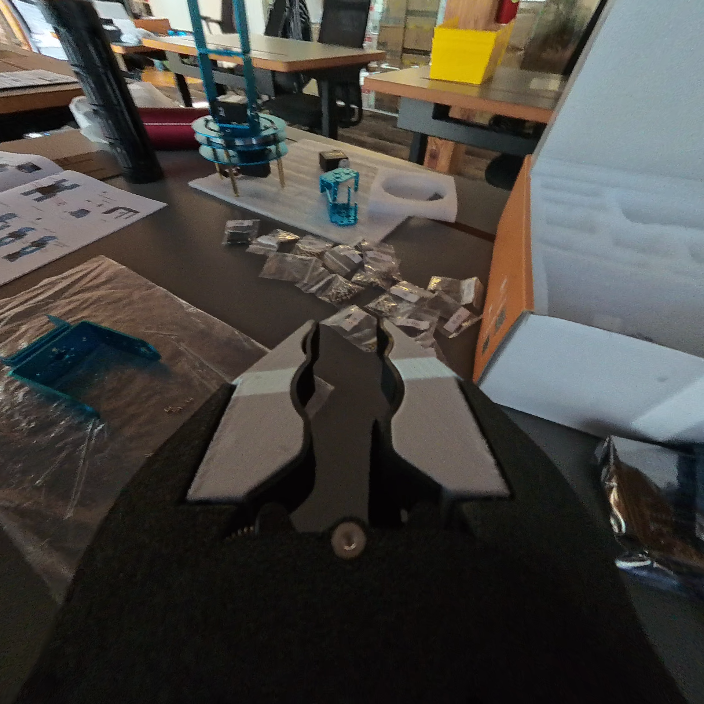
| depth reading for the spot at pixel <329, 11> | 195.2 centimeters. |
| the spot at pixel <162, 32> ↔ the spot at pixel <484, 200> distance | 329.0 centimeters. |
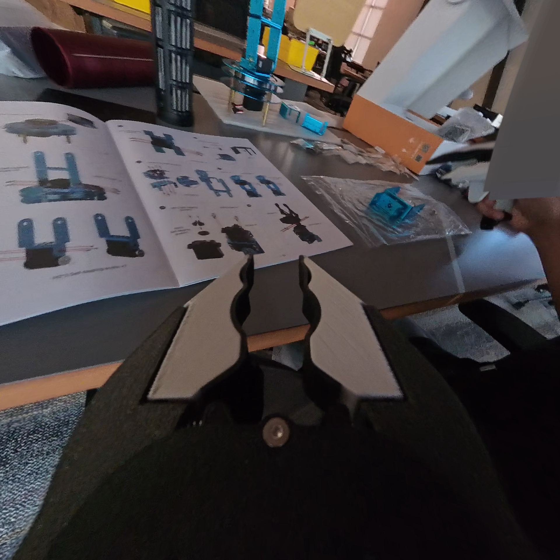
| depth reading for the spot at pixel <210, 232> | 22.5 centimeters. |
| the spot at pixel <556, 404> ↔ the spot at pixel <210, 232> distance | 33.4 centimeters. |
